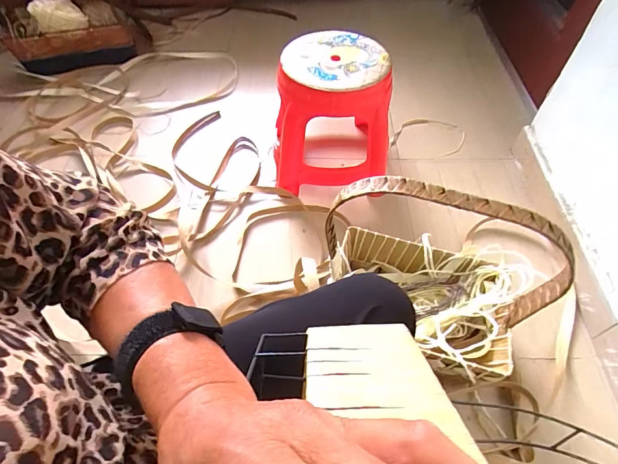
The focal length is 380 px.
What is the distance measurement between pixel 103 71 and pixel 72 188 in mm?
1332

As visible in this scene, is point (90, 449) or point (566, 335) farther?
point (566, 335)

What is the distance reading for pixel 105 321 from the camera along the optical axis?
0.786ft

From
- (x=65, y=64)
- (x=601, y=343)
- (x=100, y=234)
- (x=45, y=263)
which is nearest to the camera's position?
(x=45, y=263)

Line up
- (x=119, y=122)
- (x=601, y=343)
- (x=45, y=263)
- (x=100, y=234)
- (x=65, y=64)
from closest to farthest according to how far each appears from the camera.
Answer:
(x=45, y=263) → (x=100, y=234) → (x=601, y=343) → (x=119, y=122) → (x=65, y=64)

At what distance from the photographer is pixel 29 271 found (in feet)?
0.780

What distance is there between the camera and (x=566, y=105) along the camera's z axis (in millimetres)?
987

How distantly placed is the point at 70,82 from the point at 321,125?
91.1 centimetres

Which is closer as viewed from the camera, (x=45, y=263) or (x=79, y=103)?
(x=45, y=263)

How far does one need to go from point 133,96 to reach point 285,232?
78.2cm

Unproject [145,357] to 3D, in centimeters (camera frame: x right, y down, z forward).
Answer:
(-9.1, 7.0, 21.2)

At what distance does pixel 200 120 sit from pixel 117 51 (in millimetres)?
550

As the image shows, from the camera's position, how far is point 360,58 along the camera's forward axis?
0.924 meters

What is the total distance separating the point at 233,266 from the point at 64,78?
1040 mm

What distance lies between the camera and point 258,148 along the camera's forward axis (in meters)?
1.179

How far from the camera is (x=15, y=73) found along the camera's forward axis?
1354mm

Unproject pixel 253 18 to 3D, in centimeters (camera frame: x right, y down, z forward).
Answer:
(-28.6, -110.7, 196.7)

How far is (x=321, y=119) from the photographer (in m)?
1.272

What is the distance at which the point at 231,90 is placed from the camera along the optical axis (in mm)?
1414

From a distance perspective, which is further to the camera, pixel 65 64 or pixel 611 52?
pixel 65 64

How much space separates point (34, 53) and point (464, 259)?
1572mm

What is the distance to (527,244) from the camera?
0.982m

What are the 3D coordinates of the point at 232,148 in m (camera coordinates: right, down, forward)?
(-0.237, -0.259, 1.171)
